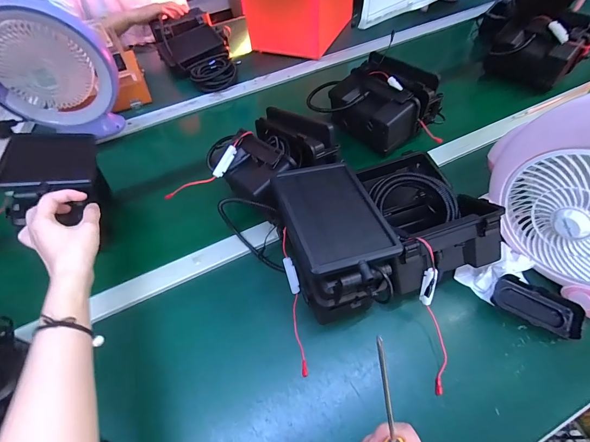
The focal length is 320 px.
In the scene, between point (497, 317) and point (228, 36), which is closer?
point (497, 317)

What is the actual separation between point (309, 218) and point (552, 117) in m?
0.317

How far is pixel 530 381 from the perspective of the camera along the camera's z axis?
0.416 metres

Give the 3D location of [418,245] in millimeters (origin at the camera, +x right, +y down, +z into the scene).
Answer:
(157, 31, 401)

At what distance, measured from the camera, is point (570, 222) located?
390 mm

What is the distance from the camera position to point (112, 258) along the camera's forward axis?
2.033 feet

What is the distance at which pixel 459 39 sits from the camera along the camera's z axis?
1102mm

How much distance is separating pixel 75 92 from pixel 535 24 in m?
1.017

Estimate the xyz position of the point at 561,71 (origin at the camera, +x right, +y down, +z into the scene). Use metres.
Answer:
(0.586, -0.328, 0.693)

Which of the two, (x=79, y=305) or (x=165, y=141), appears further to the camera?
(x=165, y=141)

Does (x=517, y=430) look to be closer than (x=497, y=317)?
Yes

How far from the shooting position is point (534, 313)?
44.3 centimetres

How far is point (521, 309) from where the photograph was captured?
448 mm

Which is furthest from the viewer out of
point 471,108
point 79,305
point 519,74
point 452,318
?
point 471,108

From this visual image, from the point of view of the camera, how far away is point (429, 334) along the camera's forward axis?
43.3cm

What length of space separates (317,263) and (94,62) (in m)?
0.633

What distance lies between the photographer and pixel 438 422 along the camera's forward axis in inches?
15.28

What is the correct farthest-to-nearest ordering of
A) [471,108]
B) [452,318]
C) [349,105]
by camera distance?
[471,108], [349,105], [452,318]

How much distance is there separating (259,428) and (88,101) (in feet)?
2.347

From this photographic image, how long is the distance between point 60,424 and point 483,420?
45.5 centimetres

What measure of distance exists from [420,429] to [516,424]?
11.8cm

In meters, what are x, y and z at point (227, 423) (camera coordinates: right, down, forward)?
(-0.085, 0.256, 0.398)

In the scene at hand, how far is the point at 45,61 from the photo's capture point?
61.4 centimetres
